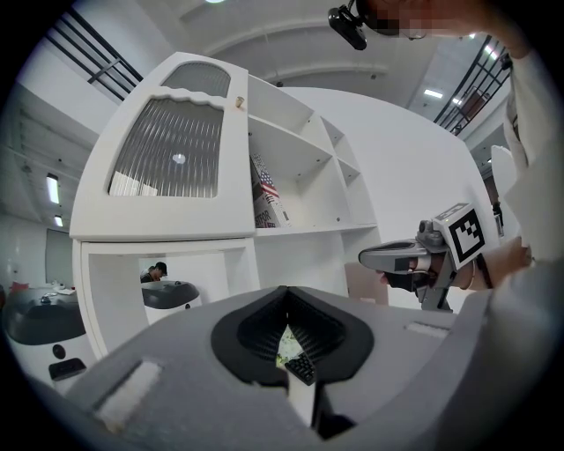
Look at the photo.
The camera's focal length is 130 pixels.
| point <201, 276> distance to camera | 94.5 cm |
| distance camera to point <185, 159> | 18.6 cm |
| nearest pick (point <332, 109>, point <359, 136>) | Point <359, 136> |
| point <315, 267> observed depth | 75.8 cm |
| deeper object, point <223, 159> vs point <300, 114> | Point <300, 114> |
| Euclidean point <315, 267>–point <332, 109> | 118.5 cm |
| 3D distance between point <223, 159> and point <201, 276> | 106.4 cm |
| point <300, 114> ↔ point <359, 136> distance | 42.5 cm |
